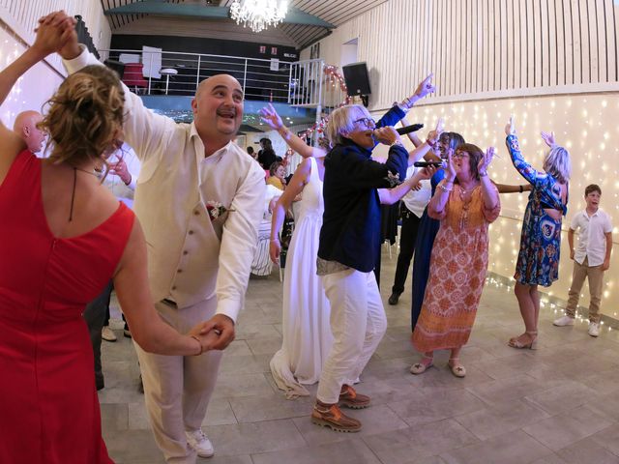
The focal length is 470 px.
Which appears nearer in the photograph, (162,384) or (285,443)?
(162,384)

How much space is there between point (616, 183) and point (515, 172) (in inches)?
60.9

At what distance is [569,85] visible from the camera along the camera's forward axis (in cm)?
599

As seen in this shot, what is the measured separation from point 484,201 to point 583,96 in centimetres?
352

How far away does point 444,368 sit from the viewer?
368 centimetres

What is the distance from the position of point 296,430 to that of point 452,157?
2162mm

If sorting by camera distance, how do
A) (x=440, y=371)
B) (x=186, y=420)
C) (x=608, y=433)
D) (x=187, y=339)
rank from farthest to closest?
(x=440, y=371), (x=608, y=433), (x=186, y=420), (x=187, y=339)

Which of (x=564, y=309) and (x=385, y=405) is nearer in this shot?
(x=385, y=405)

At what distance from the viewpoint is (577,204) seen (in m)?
5.82

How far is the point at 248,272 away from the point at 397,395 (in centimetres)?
188

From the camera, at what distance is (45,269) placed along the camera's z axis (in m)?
1.05

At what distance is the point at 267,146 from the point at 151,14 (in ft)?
22.7

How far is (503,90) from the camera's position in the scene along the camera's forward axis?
7023 mm

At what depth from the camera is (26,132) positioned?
7.97 ft

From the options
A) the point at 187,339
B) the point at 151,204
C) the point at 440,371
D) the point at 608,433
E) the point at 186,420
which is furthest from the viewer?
the point at 440,371

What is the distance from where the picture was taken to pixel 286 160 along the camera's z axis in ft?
30.4

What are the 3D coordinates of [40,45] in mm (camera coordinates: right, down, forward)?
(-731, -505, 1272)

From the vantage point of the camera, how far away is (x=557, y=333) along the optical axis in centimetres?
477

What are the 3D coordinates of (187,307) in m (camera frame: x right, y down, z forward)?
(-0.51, 0.32, 1.96)

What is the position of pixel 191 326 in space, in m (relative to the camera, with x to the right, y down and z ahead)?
(-0.50, 0.40, 1.98)

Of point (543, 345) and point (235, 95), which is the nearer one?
point (235, 95)

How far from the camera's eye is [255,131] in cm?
1698

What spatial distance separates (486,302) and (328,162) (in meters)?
4.04
